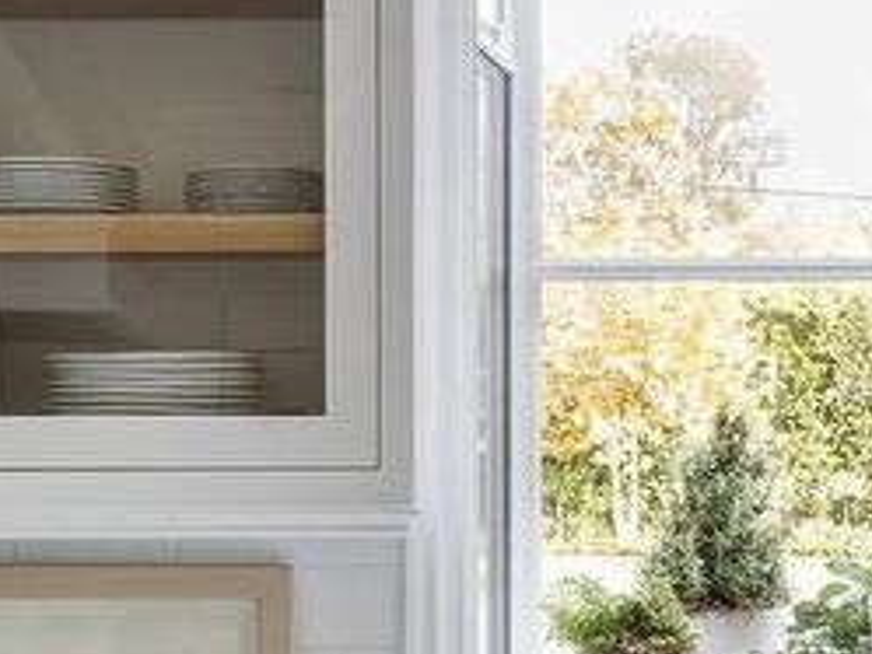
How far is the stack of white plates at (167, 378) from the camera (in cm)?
182.7
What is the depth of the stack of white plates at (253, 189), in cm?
182.5
